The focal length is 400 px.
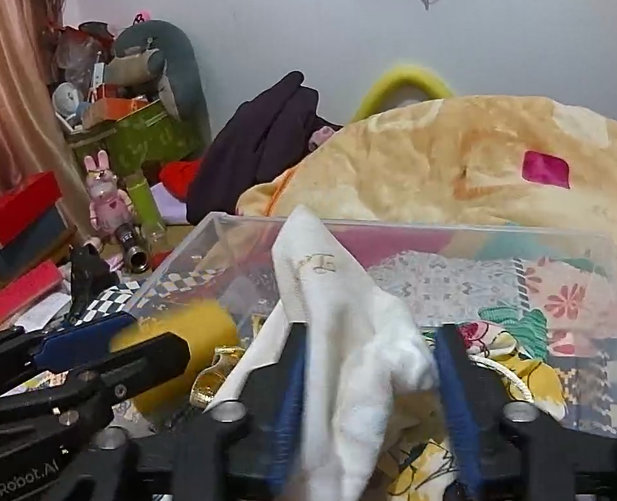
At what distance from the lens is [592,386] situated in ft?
0.524

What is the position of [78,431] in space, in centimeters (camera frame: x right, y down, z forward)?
(-6.8, 5.1, 9.3)

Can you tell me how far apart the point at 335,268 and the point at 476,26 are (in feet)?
4.621

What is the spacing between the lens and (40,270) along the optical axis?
2.744 ft

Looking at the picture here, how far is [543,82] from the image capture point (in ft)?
3.861

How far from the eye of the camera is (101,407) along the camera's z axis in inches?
4.63

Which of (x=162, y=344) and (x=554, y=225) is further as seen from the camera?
(x=554, y=225)

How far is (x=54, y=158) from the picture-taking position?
4.934ft

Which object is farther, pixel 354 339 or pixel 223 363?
pixel 223 363

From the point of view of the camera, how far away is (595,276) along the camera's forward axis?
173 mm

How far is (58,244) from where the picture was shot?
1041mm

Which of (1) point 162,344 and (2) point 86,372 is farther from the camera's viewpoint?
(1) point 162,344

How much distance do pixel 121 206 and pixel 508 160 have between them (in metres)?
0.964

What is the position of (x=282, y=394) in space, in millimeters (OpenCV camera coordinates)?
(-7, 33, 89)

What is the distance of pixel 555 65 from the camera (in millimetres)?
1121

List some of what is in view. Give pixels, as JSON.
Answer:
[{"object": "clear box", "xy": [608, 263]}]

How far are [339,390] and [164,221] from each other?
1.072 m

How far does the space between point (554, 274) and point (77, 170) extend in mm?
1886
